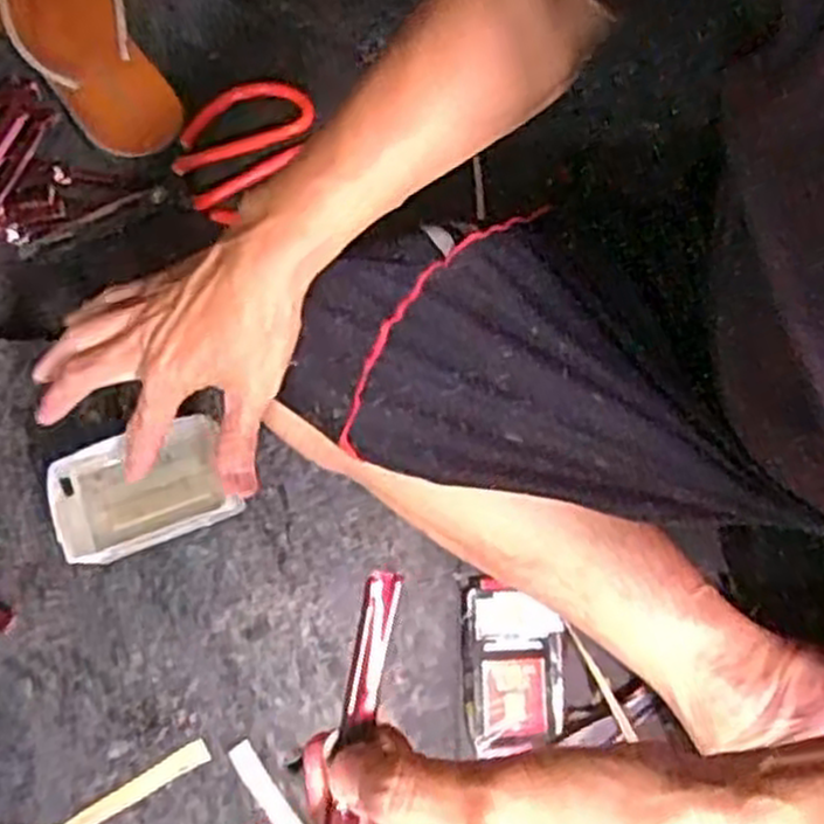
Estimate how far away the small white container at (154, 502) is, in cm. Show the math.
Edges: (52, 524), (215, 464)
Real size ≈ 10.8 cm
Apparent size = √((215 - 52)² + (524 - 464)²) = 174 px
Focal length ≈ 890 px
Distance from the camera = focal length × real size / apparent size = 890 × 10.8 / 174 = 55.2 cm
